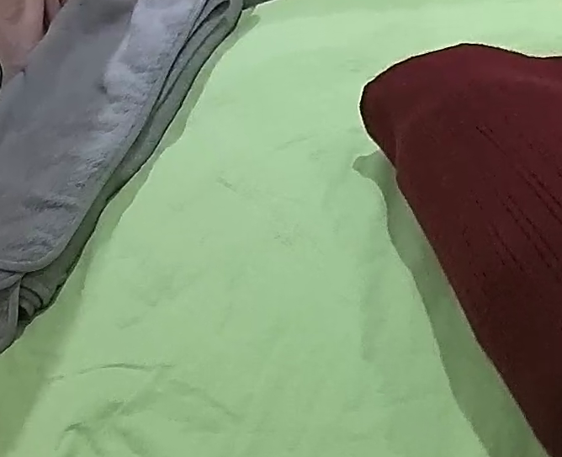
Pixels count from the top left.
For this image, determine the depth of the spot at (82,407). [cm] Somewhere near 25.9 centimeters.
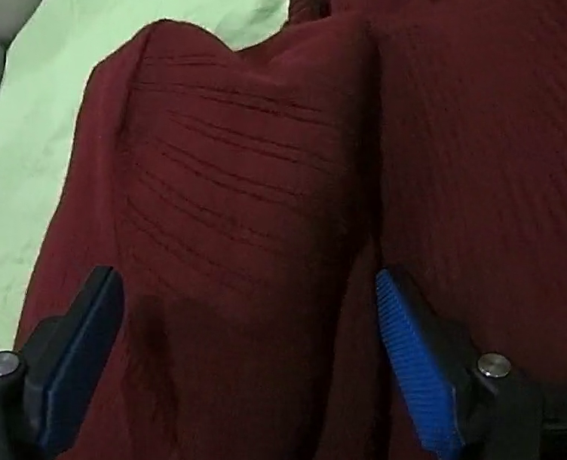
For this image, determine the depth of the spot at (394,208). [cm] Somewhere near 12.5 centimeters.
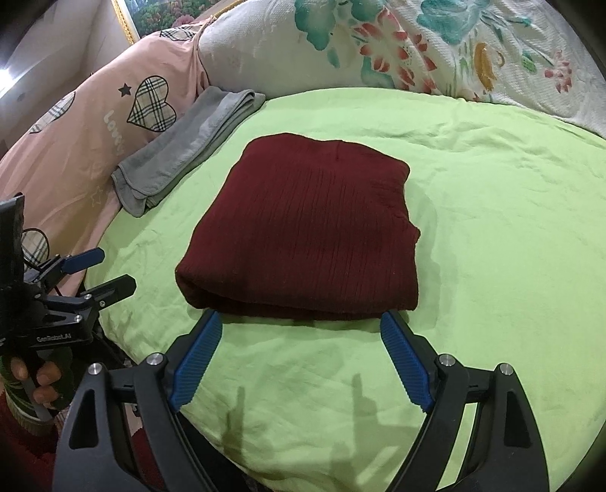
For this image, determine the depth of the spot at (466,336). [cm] Somewhere near 13.8 centimeters.
